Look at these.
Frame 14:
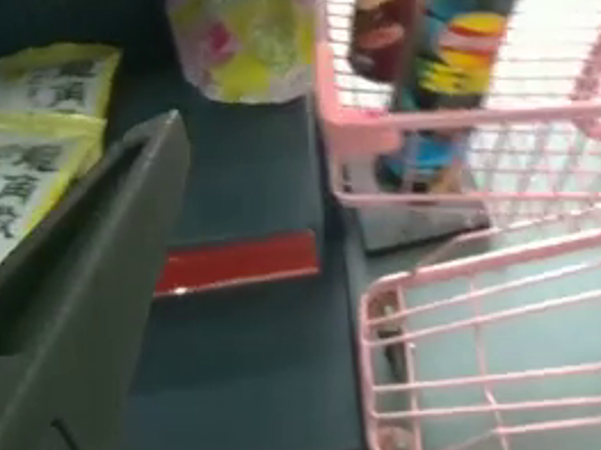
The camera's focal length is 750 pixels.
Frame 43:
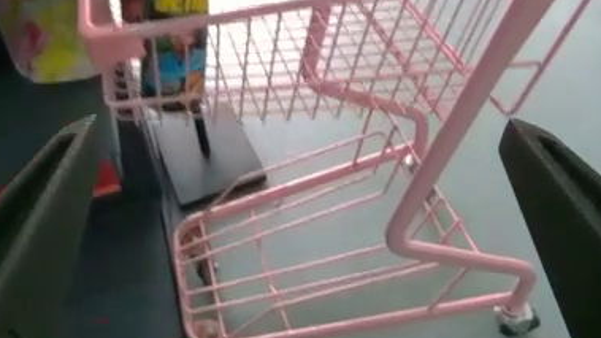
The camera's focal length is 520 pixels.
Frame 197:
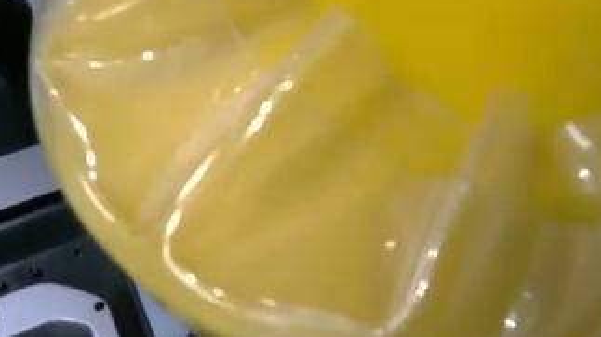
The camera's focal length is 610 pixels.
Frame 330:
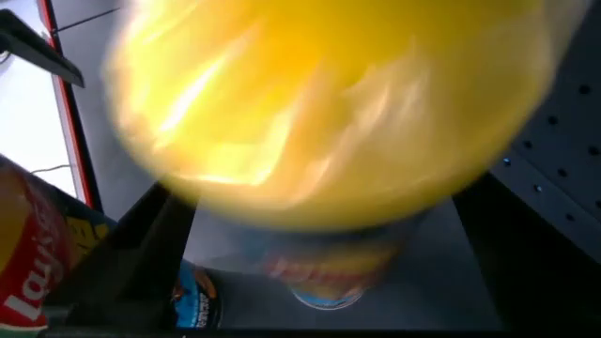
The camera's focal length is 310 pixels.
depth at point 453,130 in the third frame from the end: 54 cm
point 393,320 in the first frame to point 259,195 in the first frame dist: 44 cm
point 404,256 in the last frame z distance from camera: 22 cm
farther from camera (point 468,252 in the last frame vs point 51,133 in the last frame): point 51,133 in the last frame
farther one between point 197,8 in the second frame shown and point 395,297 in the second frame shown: point 395,297 in the second frame shown
